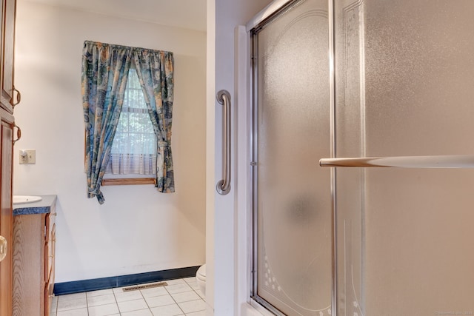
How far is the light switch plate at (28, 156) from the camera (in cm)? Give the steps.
Opposite edges: (19, 156), (35, 156)
Actual size: about 13.8 cm
Size in the image = 35 - 19 = 16 px
Focal length: about 320 px
Distance = focal length * actual size / size in the image = 320 * 13.8 / 16 = 276.0 cm
